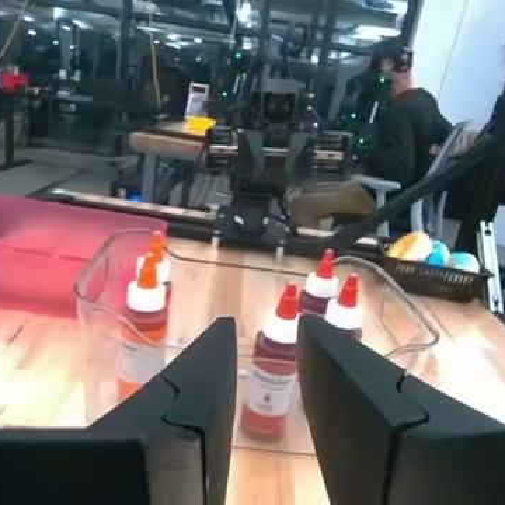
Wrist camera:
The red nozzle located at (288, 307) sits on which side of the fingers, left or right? Hmm, right.
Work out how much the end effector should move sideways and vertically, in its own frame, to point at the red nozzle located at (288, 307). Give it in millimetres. Go 29 mm to the right and 83 mm down.
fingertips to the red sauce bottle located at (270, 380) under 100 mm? No
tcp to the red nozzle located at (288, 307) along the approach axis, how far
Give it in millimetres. 183 mm along the approach axis.
